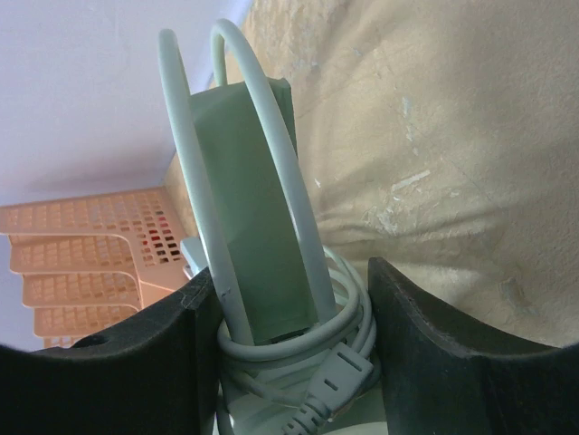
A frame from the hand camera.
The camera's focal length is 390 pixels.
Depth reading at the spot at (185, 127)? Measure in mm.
108
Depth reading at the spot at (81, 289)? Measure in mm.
766
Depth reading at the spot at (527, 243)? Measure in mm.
131
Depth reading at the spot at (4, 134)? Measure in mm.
491
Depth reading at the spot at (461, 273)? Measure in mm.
158
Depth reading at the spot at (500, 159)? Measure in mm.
135
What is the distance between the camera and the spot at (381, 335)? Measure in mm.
120
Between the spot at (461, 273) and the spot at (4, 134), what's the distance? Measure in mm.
549
